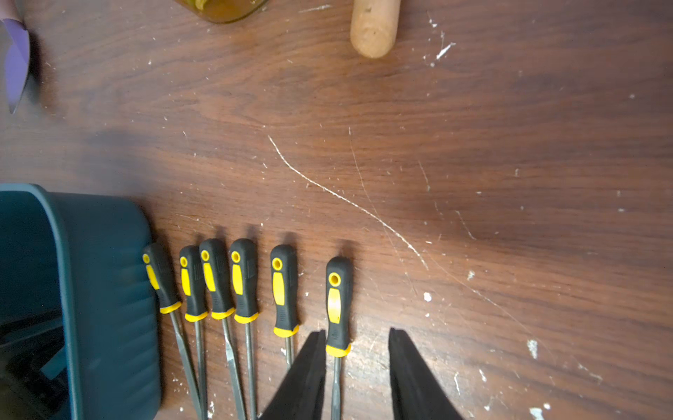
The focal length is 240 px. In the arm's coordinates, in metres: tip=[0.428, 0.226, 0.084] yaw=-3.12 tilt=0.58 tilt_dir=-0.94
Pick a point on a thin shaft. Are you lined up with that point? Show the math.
Thin shaft: pixel (188, 366)
Going straight down, the gripper lands at: (387, 295)
Offset right in the image ≈ -0.191 m
Offset up in the image ≈ -0.088 m
Image right, in the arm's axes = (cos(yaw), sin(yaw)) = (cos(-3.12), sin(-3.12)) = (-1.000, -0.022)
Image up, in the arm's axes = (-sin(yaw), cos(yaw)) = (0.022, -1.000)
Move = offset right * image right + offset up * image up = -0.191 * (-1.000, -0.022) + (-0.088) * (0.022, -1.000) = (0.189, 0.092) m
Goal = tip + move = (0.428, 0.226) + (0.189, 0.092) = (0.617, 0.318) m
Length of the move = sqrt(0.189^2 + 0.092^2) = 0.210 m
Lined up (within 0.02 m)? 0.210 >= 0.02, so no
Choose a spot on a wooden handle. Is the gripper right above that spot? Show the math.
Wooden handle: pixel (375, 13)
Going straight down, the gripper lands at: (387, 295)
Offset right in the image ≈ 0.000 m
Offset up in the image ≈ 0.143 m
Image right, in the arm's axes = (cos(yaw), sin(yaw)) = (cos(-3.12), sin(-3.12)) = (-1.000, -0.022)
Image up, in the arm's axes = (-sin(yaw), cos(yaw)) = (0.022, -1.000)
Move = offset right * image right + offset up * image up = 0.000 * (-1.000, -0.022) + 0.143 * (0.022, -1.000) = (0.003, -0.143) m
Goal = tip + move = (0.428, 0.226) + (0.003, -0.143) = (0.431, 0.083) m
Length of the move = sqrt(0.003^2 + (-0.143)^2) = 0.143 m
Lined up (within 0.02 m)? 0.143 >= 0.02, so no
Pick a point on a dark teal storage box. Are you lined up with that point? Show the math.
Dark teal storage box: pixel (73, 239)
Going straight down, the gripper lands at: (387, 295)
Offset right in the image ≈ -0.232 m
Offset up in the image ≈ 0.030 m
Image right, in the arm's axes = (cos(yaw), sin(yaw)) = (cos(-3.12), sin(-3.12)) = (-1.000, -0.022)
Image up, in the arm's axes = (-sin(yaw), cos(yaw)) = (0.022, -1.000)
Move = offset right * image right + offset up * image up = -0.232 * (-1.000, -0.022) + 0.030 * (0.022, -1.000) = (0.233, -0.025) m
Goal = tip + move = (0.428, 0.226) + (0.233, -0.025) = (0.661, 0.201) m
Length of the move = sqrt(0.233^2 + (-0.025)^2) = 0.234 m
Lined up (within 0.02 m)? 0.234 >= 0.02, so no
